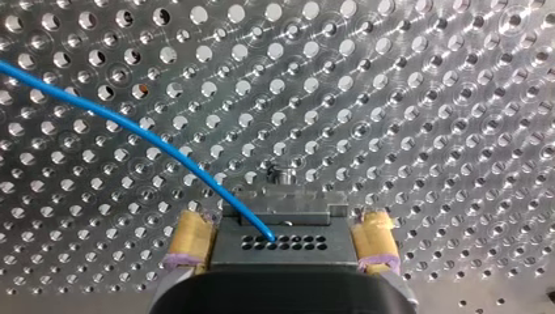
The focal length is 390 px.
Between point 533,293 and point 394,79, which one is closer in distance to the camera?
point 394,79

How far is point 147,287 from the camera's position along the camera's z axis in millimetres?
298

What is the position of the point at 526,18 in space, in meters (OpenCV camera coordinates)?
(0.134, -0.081, 0.213)

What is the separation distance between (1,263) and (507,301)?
1.253ft

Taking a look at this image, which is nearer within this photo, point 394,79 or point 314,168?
point 394,79

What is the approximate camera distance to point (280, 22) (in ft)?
0.699

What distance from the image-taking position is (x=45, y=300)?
0.304 m

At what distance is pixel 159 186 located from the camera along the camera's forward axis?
25.9cm

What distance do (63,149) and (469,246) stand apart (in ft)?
0.922

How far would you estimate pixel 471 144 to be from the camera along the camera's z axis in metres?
0.248

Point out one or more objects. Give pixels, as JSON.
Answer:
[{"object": "blue cable", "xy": [131, 128]}, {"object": "paler grey block", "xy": [288, 199]}]

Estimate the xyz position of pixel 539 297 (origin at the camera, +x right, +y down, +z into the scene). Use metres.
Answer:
(0.203, 0.101, 0.307)

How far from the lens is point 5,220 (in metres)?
0.270

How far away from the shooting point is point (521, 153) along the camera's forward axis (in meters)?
0.250

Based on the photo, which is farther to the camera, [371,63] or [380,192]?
[380,192]

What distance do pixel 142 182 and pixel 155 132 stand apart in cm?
3.7

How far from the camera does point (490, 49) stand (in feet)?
0.723

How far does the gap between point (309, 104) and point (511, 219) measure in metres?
0.165
